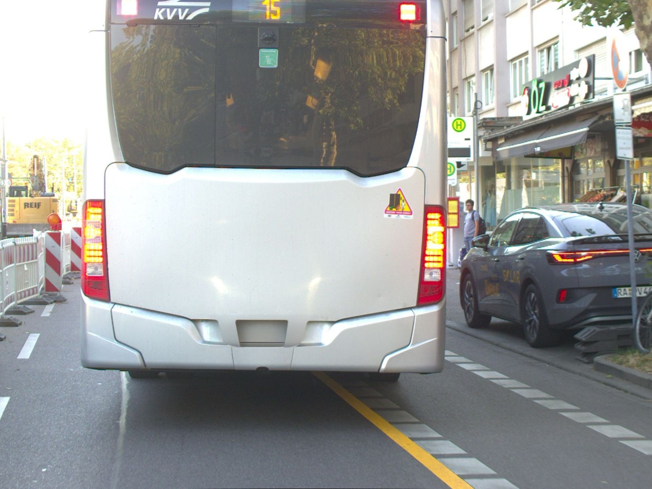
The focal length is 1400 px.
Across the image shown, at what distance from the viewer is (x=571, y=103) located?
3104cm

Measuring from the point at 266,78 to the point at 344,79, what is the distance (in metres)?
0.52

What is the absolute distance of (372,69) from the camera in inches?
362

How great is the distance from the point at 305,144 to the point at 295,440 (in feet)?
6.71

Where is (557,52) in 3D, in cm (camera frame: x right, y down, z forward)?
(661, -546, 4007)

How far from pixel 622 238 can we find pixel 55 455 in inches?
225

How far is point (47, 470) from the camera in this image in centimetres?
836

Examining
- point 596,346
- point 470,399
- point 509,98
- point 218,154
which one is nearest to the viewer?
point 218,154

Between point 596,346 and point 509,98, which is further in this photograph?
point 509,98

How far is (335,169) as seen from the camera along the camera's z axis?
9.22 m

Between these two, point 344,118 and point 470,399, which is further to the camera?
point 470,399

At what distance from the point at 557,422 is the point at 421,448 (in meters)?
1.65

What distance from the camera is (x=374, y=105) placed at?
9226mm

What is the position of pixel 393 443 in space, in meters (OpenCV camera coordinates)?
(0.46, 1.34, 9.50)

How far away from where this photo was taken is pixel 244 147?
30.1 ft

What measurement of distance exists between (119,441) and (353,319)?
70.8 inches

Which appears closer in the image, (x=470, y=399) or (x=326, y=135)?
(x=326, y=135)

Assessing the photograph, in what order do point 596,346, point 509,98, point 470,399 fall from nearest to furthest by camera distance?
point 470,399 → point 596,346 → point 509,98

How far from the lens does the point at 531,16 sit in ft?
139

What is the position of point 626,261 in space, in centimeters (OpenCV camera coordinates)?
(321, 18, 1498)

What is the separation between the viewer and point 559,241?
15383mm

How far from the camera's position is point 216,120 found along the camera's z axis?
30.1ft

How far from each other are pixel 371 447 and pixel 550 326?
637 centimetres
